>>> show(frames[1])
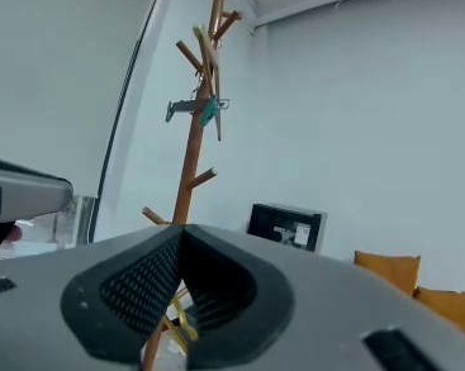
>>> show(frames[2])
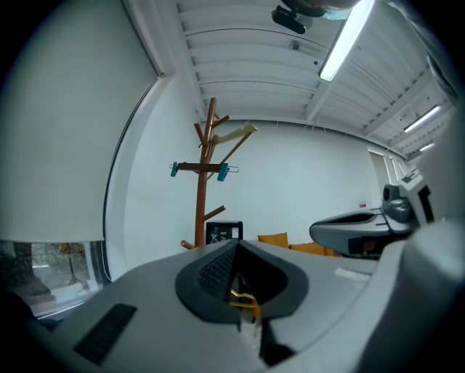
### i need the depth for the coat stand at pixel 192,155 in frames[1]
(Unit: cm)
42.8

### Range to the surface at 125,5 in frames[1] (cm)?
71.2

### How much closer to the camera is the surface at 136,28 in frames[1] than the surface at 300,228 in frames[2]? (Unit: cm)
56.0

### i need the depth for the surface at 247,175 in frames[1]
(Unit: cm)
162.7

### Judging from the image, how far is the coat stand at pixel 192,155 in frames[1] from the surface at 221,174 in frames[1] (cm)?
100.1

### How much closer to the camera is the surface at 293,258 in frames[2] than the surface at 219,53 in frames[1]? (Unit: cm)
115.6

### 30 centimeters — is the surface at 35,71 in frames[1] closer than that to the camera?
no

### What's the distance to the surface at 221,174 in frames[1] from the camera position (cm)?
142.9

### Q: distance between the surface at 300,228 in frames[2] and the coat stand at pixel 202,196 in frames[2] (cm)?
157.6

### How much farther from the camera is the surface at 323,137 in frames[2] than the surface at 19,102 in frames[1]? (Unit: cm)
129.2

